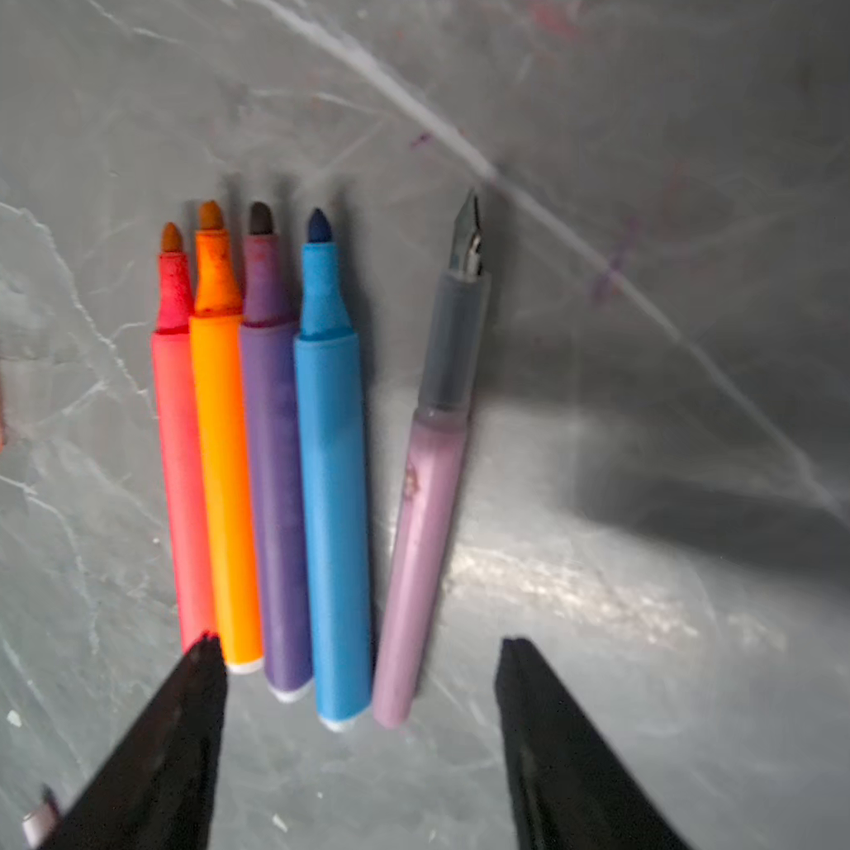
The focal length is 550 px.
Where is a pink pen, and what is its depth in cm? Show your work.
Location: (438, 438)
Opposite edges: (389, 727), (477, 202)
Size in pixels = √((477 − 389)² + (727 − 202)²) = 532 px
Actual size ≈ 12.2 cm
Distance = focal length × actual size ÷ size in pixels = 550 × 12.2 ÷ 532 = 12.6 cm
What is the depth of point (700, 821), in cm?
11.6
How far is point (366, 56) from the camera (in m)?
0.12
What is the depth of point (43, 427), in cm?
21.1
